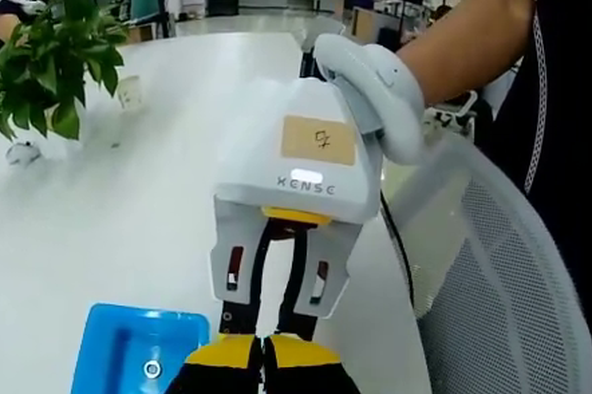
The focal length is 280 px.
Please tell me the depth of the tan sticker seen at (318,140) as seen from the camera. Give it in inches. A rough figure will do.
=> 4
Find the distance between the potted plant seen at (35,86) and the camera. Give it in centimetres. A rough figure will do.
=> 34
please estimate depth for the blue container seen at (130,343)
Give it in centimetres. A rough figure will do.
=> 25
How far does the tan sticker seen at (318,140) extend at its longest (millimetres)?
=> 25
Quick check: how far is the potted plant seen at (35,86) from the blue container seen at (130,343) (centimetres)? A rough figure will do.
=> 44
